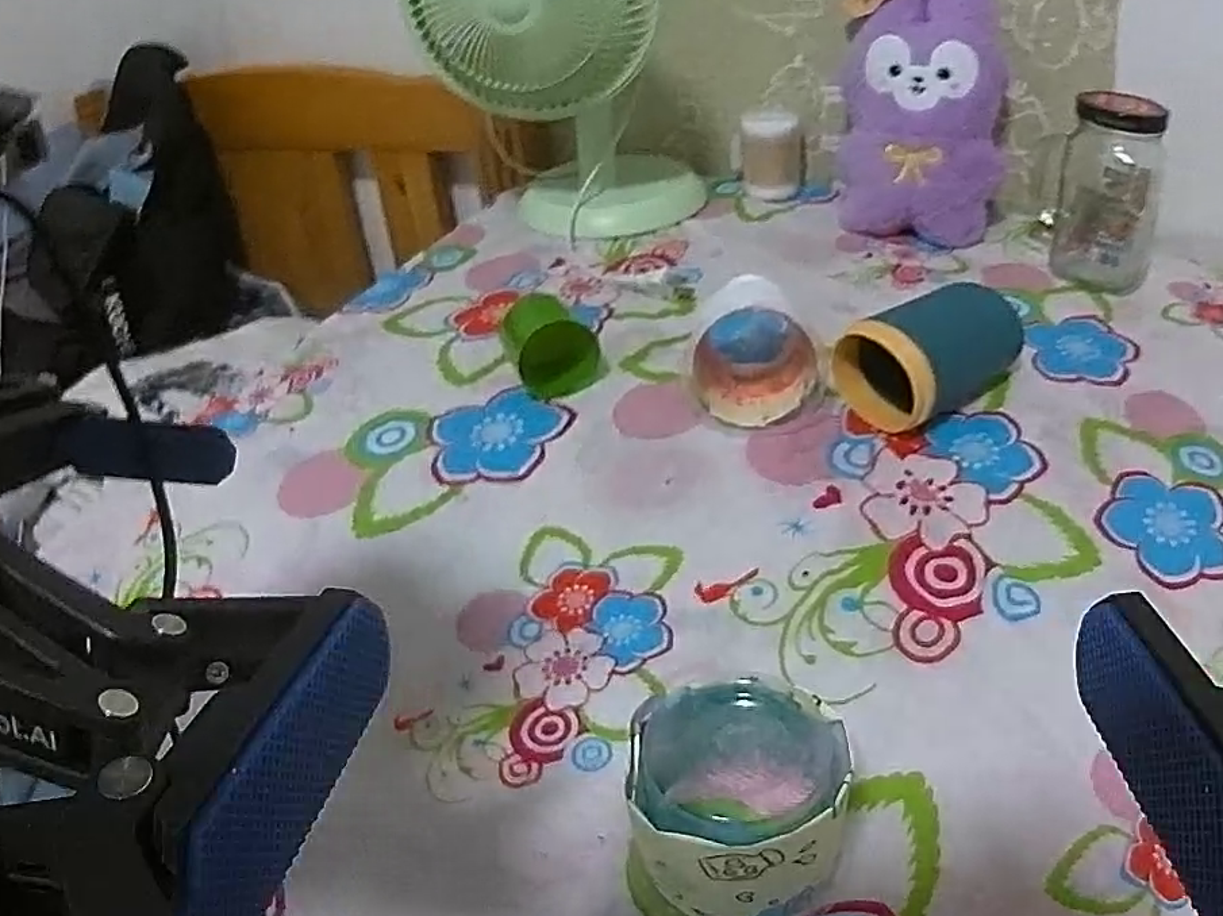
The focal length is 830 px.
Looking at a see-through print of this image from behind, is the green fan seen at <549, 35> to the left or right of the dark teal cup seen at <927, 360>?

right

Would a robot that believes the green cup seen at <552, 346> is further left than the dark teal cup seen at <927, 360> in this view be mistaken?

no

If the green cup seen at <552, 346> is to end up where the white cup seen at <754, 366> is now, must it go left or right in the camera view?

right

When the wrist drifts right in the image from above the green fan seen at <549, 35>, is it going away from or toward the purple plush toy seen at <920, 110>?

toward

